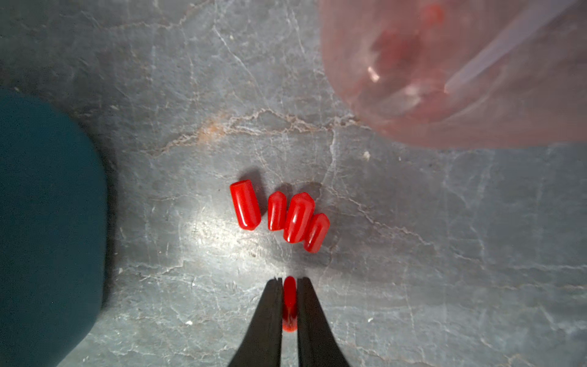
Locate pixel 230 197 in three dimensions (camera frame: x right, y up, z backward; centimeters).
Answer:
(-3.1, -1.0, -11.0)

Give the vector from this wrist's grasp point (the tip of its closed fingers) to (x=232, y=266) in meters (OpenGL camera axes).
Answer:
(-0.033, 0.003, -0.023)

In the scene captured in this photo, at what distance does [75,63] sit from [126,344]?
164 mm

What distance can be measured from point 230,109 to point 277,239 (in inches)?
2.64

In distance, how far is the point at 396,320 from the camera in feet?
0.367

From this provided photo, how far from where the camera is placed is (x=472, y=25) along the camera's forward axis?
8.1 cm

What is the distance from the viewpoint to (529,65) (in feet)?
0.271

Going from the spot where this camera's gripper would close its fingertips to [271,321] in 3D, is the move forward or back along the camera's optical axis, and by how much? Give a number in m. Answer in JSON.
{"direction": "back", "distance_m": 0.027}

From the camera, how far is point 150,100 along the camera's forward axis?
105mm

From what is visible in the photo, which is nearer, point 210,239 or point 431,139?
point 431,139

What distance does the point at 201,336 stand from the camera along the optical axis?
130 millimetres

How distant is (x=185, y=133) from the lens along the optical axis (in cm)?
10.6

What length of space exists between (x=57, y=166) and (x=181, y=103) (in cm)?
5.6

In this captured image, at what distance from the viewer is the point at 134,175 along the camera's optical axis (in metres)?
0.114

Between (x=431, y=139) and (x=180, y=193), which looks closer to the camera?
(x=431, y=139)

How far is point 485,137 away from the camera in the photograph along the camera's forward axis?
90 millimetres

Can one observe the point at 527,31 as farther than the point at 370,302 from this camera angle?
No

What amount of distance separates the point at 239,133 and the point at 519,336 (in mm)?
172

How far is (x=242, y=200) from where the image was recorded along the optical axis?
0.326 ft

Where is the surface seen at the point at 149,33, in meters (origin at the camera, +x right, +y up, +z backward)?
(-0.067, 0.065, -0.099)

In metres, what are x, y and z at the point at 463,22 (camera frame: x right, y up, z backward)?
(0.069, 0.057, -0.081)

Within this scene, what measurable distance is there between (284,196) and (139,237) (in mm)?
92

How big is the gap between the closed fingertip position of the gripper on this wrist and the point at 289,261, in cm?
1.9

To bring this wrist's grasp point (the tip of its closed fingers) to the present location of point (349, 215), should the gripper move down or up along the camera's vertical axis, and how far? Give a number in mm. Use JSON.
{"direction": "up", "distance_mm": 33}
